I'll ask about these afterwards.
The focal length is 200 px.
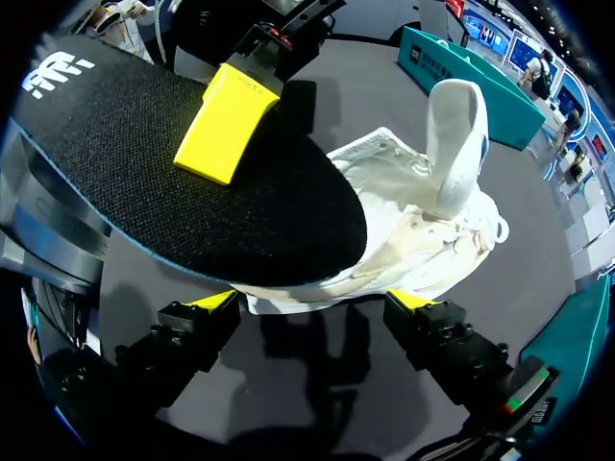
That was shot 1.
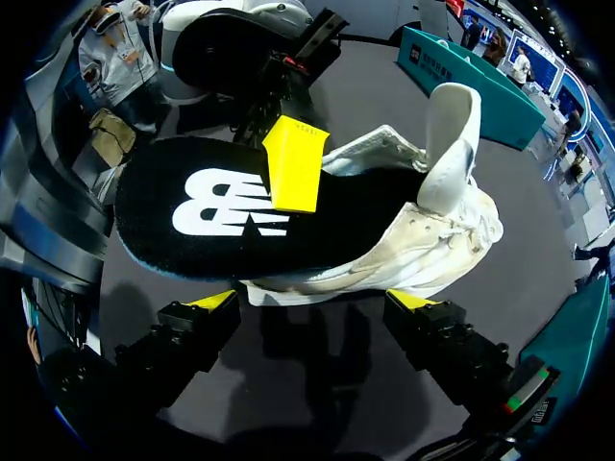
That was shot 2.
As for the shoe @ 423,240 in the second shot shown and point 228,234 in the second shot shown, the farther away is the shoe @ 423,240 in the second shot shown.
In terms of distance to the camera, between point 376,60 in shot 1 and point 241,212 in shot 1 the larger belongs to point 376,60 in shot 1.
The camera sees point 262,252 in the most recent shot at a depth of 7.4 cm.
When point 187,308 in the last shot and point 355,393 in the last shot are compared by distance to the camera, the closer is point 187,308 in the last shot.
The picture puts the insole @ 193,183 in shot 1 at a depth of 5.6 cm.
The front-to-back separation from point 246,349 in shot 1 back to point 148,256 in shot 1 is 3.8 cm.
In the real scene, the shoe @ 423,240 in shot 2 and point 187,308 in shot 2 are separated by 12.1 cm, point to point.
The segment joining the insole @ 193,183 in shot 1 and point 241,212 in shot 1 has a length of 1.9 cm.
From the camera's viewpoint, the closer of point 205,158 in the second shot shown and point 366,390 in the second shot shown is point 205,158 in the second shot shown.
